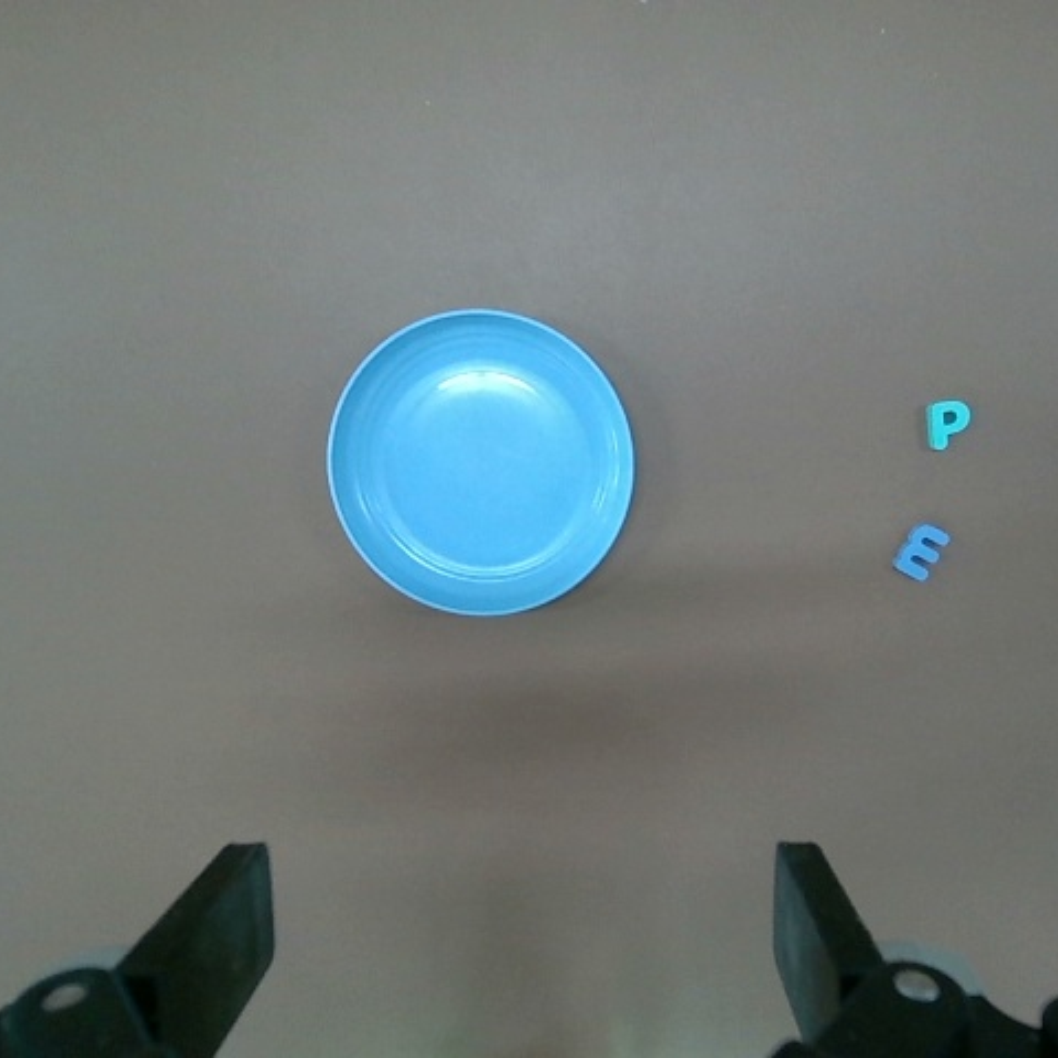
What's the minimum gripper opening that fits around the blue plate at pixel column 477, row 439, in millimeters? 197 mm
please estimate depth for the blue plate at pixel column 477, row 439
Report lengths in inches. 22.4 in
